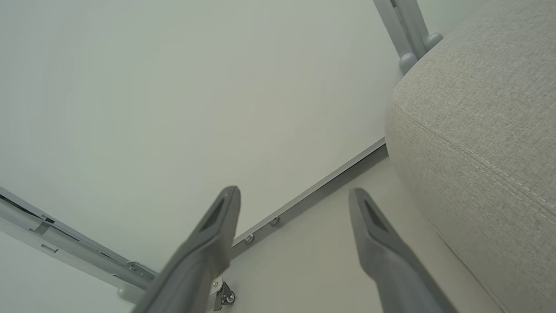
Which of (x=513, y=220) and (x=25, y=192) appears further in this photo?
(x=25, y=192)

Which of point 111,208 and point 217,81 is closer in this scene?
point 217,81

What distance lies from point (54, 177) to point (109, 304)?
35.2 cm

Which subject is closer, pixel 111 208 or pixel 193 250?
pixel 193 250

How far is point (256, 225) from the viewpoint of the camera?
83.9 centimetres

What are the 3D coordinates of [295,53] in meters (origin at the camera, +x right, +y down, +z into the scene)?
(0.039, -0.227, 0.611)

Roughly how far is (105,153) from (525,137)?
0.771 meters

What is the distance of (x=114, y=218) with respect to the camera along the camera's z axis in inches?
29.89

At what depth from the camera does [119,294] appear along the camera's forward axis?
2.324ft

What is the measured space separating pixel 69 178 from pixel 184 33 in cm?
47.2

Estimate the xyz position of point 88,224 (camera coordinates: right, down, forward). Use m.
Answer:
(-0.538, 0.194, 0.759)

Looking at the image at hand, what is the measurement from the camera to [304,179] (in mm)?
773

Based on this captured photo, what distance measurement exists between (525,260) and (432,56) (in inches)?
10.66

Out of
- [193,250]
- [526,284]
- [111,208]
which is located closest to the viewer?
[193,250]

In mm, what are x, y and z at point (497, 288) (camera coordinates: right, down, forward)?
(224, 134, 256)

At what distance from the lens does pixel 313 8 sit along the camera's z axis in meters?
0.574

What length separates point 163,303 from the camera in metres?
0.063

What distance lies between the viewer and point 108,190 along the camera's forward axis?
0.716 meters

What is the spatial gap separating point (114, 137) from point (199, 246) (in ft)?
2.228

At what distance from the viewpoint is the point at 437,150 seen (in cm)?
28.5

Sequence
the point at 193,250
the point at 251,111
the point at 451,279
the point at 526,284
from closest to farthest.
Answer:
the point at 193,250, the point at 526,284, the point at 451,279, the point at 251,111

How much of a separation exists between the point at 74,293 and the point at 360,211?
0.806 metres

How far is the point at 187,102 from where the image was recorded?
63.4cm
